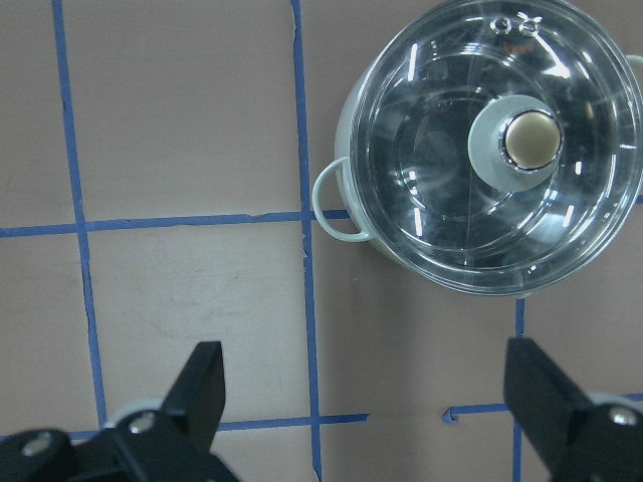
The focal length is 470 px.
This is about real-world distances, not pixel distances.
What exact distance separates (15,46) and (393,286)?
459mm

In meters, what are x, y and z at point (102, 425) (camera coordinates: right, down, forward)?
(-0.253, 0.208, 0.523)

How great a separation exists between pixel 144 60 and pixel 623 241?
1.819ft

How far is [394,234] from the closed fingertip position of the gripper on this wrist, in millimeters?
229

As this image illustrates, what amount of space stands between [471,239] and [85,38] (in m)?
0.434

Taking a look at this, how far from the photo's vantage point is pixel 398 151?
0.460 metres

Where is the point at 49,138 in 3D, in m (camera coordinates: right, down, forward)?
(-0.287, -0.104, 0.480)

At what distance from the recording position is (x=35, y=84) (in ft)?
1.550

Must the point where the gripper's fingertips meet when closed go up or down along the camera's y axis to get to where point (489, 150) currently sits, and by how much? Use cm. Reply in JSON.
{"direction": "up", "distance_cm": 10.1}

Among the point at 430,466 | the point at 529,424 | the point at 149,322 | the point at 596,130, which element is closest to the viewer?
the point at 529,424

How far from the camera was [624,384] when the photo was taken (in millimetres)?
553

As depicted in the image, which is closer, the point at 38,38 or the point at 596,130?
the point at 596,130

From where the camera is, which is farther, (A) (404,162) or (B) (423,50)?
(A) (404,162)

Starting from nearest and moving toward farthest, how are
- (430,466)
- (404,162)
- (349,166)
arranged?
1. (349,166)
2. (404,162)
3. (430,466)

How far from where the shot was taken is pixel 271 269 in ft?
1.676

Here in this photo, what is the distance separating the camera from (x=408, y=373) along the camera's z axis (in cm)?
53.4

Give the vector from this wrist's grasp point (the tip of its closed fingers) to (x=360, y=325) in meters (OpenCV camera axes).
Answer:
(0.023, 0.058, 0.365)

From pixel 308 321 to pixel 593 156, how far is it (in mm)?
320

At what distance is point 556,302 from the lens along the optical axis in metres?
0.534

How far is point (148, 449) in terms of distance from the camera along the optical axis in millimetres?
91

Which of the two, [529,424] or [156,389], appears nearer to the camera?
[529,424]

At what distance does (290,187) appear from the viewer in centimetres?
50.1

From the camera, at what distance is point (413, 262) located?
1.244ft

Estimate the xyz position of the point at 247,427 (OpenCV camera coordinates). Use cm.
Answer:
(-9.3, 21.3, 53.3)

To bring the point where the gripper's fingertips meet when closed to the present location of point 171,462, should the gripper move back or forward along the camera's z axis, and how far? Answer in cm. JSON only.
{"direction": "back", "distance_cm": 7.5}

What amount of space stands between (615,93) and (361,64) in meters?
0.235

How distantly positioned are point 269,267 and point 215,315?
80 millimetres
